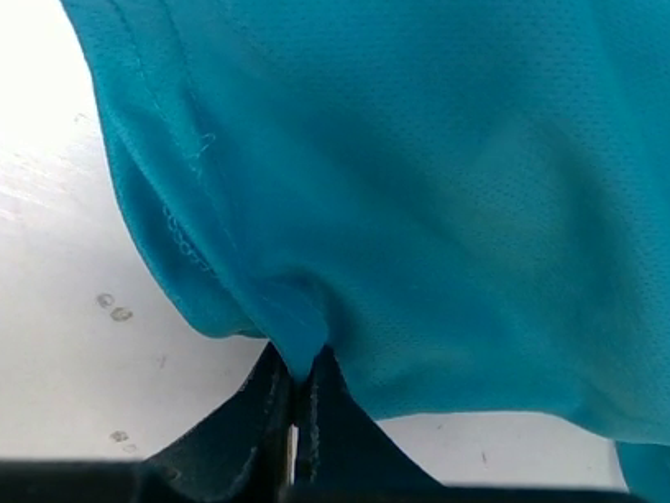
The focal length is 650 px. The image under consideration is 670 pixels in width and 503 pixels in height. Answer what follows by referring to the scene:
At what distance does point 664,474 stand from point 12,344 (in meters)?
0.182

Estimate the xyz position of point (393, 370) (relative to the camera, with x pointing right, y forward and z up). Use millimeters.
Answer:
(14, 153, -29)

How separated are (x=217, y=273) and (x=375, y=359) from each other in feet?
0.141

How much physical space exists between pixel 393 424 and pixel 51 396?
9.1cm

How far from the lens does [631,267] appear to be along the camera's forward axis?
0.133 metres

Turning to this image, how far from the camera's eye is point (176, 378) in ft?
0.532

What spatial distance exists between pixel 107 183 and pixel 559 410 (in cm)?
12.8

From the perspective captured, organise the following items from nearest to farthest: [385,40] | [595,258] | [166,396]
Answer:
[385,40] < [595,258] < [166,396]

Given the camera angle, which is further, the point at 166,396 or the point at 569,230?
the point at 166,396

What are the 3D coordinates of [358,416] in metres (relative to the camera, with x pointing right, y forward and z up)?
(0.004, 0.097, -0.025)

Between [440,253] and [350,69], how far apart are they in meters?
0.045

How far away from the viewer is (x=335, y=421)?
9.5 cm

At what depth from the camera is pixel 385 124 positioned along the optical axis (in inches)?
4.85

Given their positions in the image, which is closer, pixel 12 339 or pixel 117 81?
pixel 117 81

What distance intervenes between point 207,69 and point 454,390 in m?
0.098

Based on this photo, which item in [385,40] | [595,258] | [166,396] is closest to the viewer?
[385,40]

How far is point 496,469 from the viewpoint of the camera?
0.634 feet

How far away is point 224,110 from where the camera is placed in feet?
0.405

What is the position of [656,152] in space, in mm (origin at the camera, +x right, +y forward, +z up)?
(69, 140, 21)

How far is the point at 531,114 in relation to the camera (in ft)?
0.396

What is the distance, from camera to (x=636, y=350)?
14.3cm

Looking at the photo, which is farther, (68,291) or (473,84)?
(68,291)

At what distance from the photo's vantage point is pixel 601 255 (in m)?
0.135
